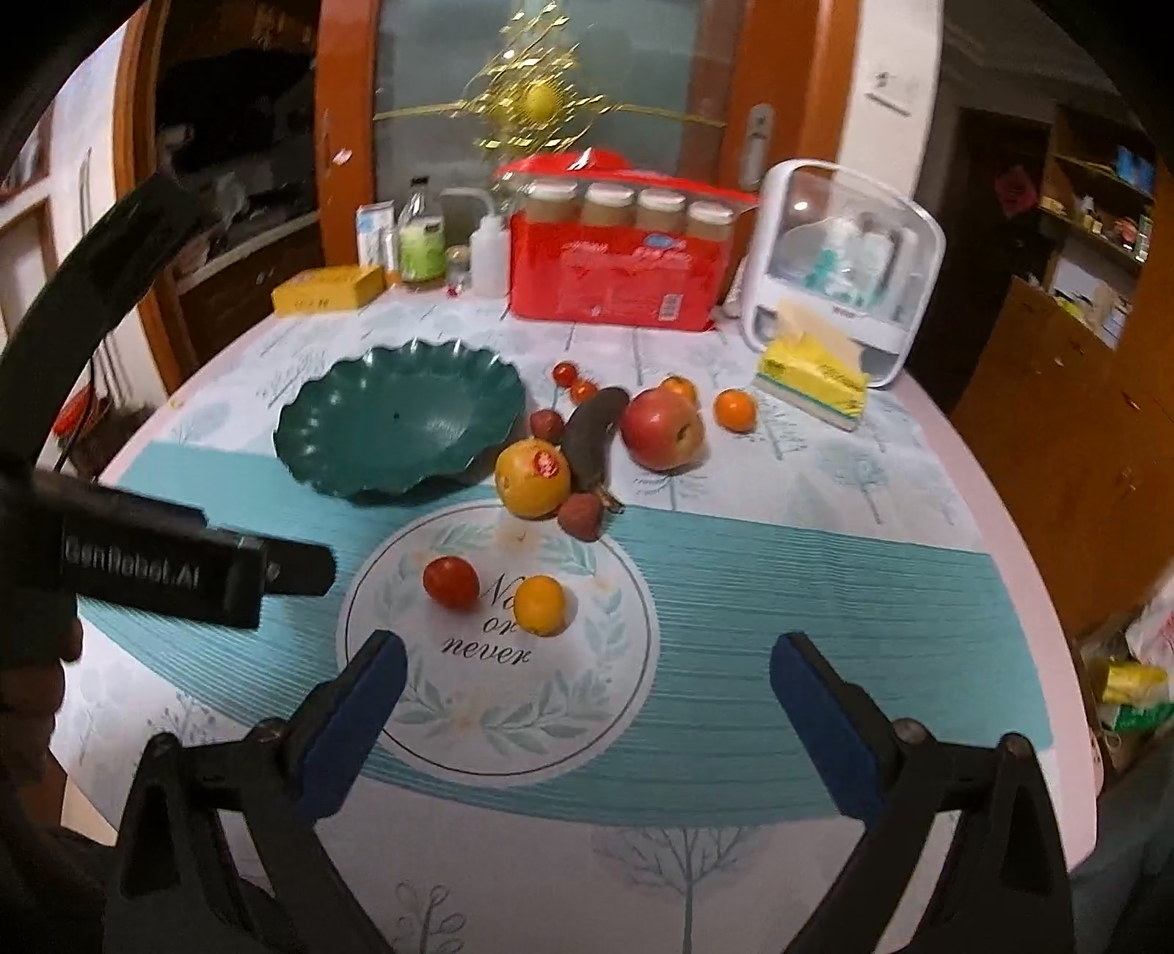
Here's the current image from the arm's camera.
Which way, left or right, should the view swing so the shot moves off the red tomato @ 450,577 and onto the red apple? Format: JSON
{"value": "right"}
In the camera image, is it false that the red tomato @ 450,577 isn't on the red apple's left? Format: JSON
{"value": "yes"}
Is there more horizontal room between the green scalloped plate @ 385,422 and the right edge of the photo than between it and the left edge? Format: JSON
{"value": "yes"}
